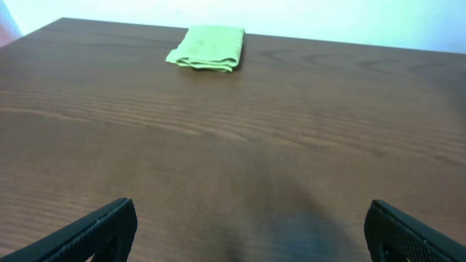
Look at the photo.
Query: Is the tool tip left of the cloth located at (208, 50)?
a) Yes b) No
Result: b
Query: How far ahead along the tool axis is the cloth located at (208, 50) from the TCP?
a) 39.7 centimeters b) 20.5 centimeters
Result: a
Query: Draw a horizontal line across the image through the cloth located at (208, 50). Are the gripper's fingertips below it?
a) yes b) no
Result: a
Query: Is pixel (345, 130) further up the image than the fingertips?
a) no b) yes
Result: b
